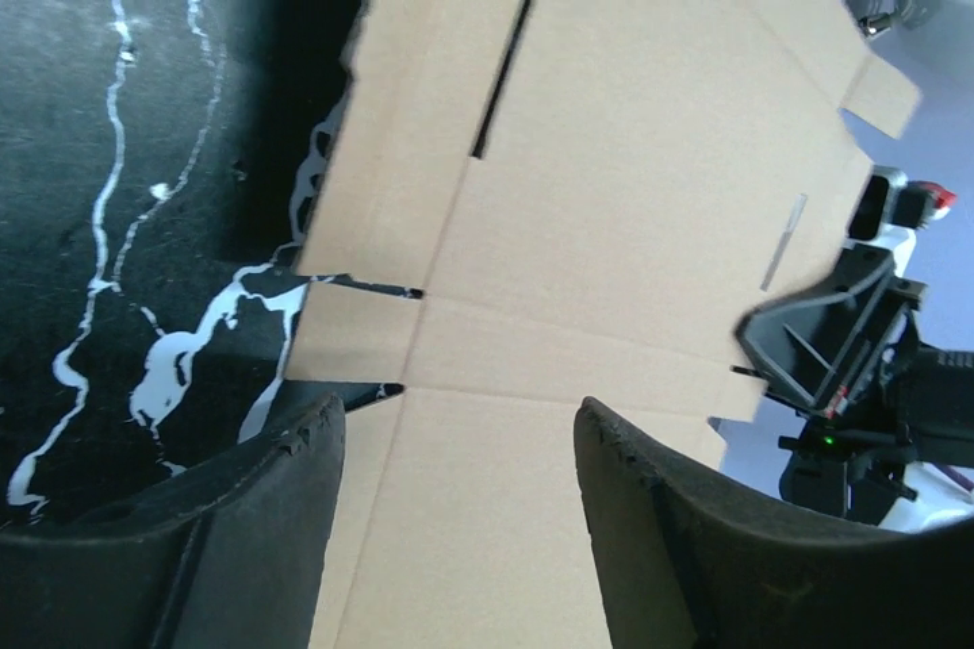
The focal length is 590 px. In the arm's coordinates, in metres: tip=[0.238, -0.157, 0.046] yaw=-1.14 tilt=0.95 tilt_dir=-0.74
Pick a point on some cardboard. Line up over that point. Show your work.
Cardboard: at (673, 162)
Going straight down, the gripper lands at: (375, 359)
Offset right in the picture ≈ 0.130 m
Offset up in the picture ≈ 0.033 m
Picture right, in the arm's axes = (cos(yaw), sin(yaw)) = (cos(-1.14), sin(-1.14)) = (0.418, -0.909)
Picture up, in the arm's axes = (-sin(yaw), cos(yaw)) = (0.909, 0.418)
Move = offset right × picture right + offset up × picture up = 0.130 × (0.418, -0.909) + 0.033 × (0.909, 0.418) = (0.084, -0.104) m
Target = tip + move = (0.238, -0.157) + (0.084, -0.104) = (0.322, -0.261) m
Length of the move = √(0.084² + (-0.104)²) = 0.134 m
Lined up already (within 0.02 m)? 0.134 ≥ 0.02, so no
